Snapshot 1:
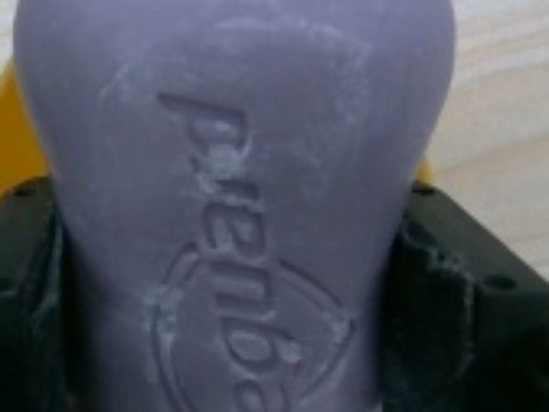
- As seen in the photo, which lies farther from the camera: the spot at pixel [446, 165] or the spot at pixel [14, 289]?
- the spot at pixel [446, 165]
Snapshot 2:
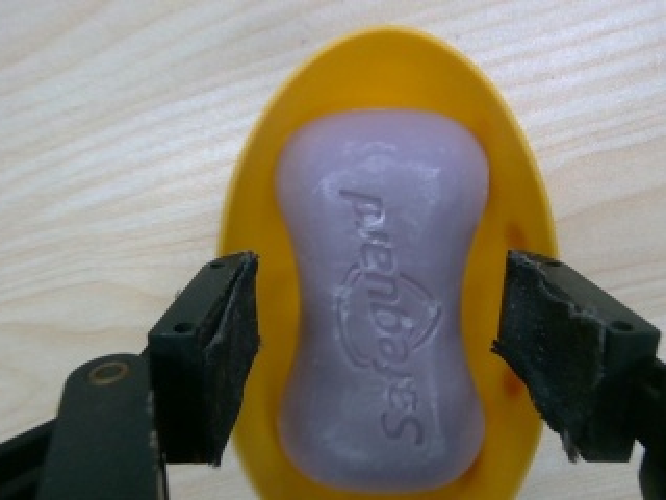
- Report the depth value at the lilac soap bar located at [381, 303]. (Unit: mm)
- 87 millimetres
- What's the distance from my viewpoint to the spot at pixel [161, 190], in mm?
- 158 millimetres
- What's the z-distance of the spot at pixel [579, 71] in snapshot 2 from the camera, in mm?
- 147 millimetres
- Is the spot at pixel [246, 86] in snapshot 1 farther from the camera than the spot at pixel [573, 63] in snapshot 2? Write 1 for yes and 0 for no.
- 0
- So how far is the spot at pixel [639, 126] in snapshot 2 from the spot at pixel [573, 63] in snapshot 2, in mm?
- 31 millimetres
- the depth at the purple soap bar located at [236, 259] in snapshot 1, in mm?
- 72 millimetres
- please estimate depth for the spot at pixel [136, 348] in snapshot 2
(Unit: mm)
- 164 millimetres
